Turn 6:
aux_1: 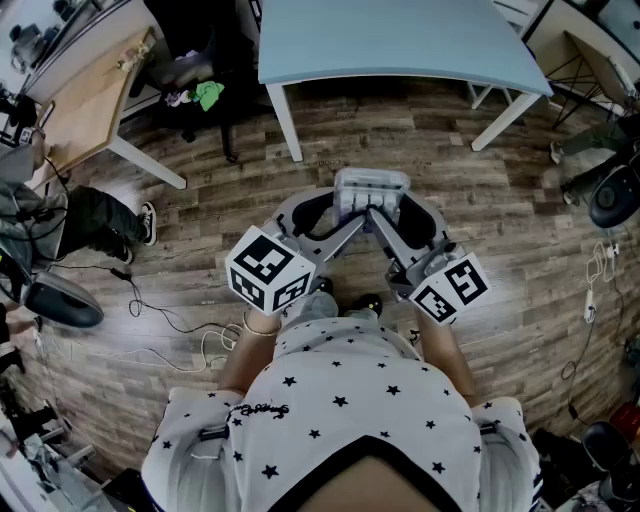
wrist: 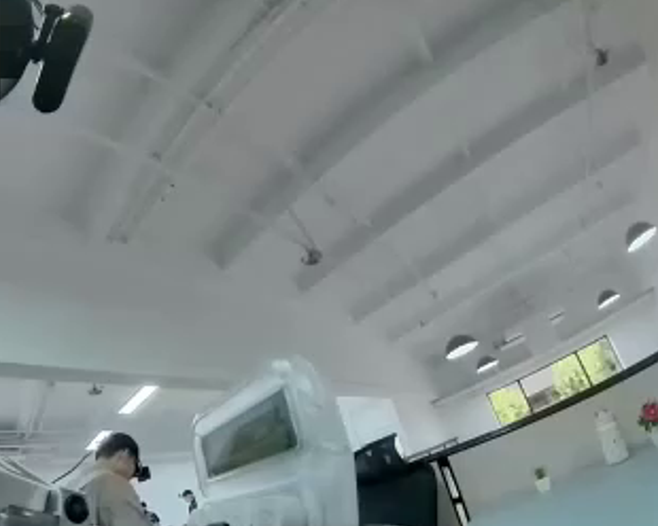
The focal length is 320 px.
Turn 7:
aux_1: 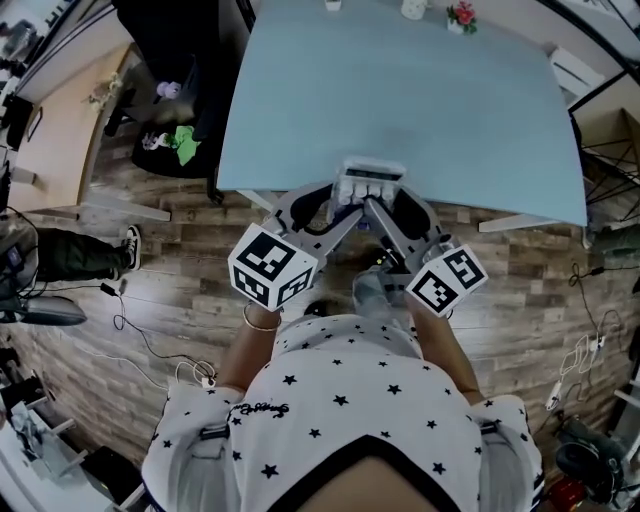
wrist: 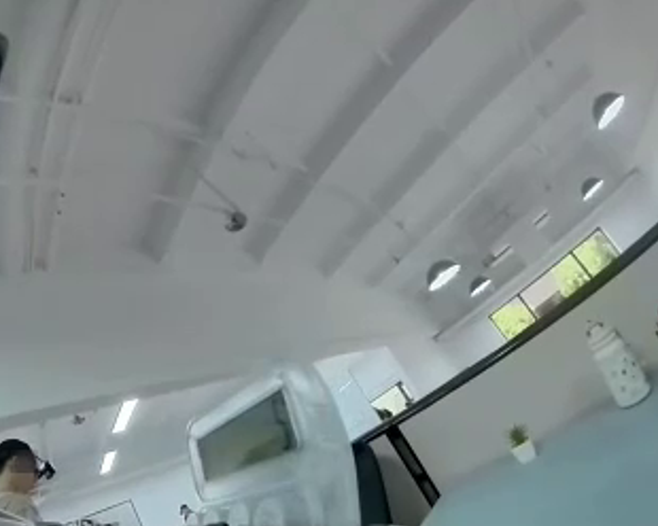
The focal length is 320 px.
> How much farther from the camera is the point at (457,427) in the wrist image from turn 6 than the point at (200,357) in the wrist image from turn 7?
2.97m
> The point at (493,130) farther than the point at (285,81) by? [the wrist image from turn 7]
1.86m
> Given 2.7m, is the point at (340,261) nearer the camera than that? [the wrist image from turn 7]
no
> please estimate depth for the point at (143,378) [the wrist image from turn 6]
2.11m
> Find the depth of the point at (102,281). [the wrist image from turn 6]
2.21m
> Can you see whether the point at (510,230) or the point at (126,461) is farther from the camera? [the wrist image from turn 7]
the point at (510,230)
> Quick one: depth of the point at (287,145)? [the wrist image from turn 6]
2.84m
